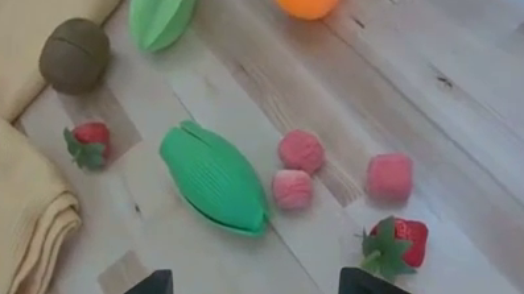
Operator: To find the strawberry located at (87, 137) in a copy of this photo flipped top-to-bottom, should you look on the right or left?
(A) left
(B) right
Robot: (A)
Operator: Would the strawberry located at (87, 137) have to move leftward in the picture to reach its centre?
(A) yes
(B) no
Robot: (B)
